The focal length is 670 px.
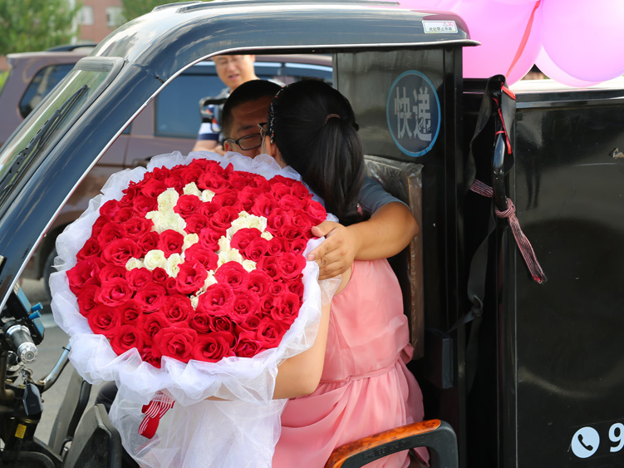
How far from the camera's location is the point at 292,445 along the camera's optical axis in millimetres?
1798

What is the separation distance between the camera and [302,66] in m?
5.59

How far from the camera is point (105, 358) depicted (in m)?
1.37

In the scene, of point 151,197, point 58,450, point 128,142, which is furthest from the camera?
point 128,142

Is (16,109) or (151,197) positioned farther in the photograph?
(16,109)

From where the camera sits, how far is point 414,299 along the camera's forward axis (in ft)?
6.35

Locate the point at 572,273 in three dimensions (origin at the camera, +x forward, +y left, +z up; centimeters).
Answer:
(172, -66, -10)

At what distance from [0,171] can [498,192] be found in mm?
1291

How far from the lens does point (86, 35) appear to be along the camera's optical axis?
1525 inches

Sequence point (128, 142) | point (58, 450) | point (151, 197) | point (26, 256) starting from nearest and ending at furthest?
point (26, 256), point (151, 197), point (58, 450), point (128, 142)

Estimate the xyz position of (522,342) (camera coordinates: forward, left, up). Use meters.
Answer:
(1.70, -0.53, -0.27)

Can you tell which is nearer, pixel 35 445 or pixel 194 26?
pixel 194 26

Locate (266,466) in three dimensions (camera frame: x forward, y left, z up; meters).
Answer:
(1.54, 0.10, -0.53)

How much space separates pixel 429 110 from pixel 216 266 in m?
0.76

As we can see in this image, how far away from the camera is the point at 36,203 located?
1382 mm

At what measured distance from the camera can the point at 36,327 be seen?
6.11ft

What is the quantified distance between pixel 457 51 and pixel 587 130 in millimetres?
380

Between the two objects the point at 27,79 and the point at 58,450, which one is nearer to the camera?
the point at 58,450

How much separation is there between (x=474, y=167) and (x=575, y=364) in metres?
0.58

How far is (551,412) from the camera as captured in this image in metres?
1.75

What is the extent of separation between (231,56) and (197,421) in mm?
3009

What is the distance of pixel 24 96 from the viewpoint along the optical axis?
5564 millimetres

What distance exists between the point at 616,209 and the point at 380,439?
0.84 metres
